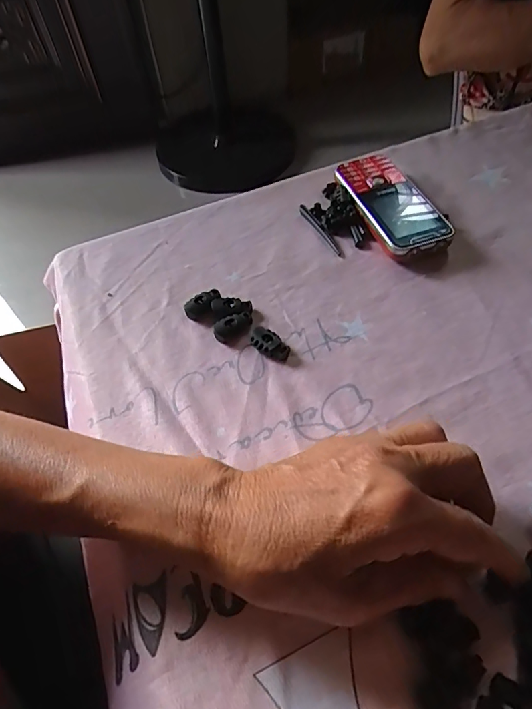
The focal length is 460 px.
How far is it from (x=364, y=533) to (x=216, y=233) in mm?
280

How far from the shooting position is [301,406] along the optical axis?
28.7 centimetres

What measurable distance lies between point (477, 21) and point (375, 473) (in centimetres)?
61.9

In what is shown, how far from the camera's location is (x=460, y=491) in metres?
0.212

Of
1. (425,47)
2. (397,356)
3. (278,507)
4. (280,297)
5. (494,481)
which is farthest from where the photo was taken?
(425,47)

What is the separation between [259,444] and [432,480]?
0.343ft

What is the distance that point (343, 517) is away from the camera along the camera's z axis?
18.6 centimetres

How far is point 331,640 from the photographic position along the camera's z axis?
21.4 centimetres

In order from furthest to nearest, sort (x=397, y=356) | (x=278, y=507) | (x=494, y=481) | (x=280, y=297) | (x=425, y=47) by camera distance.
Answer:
1. (x=425, y=47)
2. (x=280, y=297)
3. (x=397, y=356)
4. (x=494, y=481)
5. (x=278, y=507)

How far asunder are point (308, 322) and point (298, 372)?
0.043m

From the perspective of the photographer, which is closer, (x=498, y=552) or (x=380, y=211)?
(x=498, y=552)

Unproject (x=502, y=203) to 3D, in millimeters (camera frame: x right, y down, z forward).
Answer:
(200, -127, 388)

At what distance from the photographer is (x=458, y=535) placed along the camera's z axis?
193 mm

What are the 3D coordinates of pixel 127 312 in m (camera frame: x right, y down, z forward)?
(-0.103, -0.031, 0.341)

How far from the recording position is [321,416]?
284mm

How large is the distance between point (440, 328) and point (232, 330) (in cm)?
14.4

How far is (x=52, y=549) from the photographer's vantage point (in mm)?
309

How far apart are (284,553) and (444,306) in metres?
0.220

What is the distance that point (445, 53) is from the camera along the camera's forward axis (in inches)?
23.61

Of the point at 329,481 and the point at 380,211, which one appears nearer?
the point at 329,481

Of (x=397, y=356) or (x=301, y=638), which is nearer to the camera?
(x=301, y=638)

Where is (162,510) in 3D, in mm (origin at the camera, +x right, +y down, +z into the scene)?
(-45, 68, 199)

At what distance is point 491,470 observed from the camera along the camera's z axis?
25.7cm
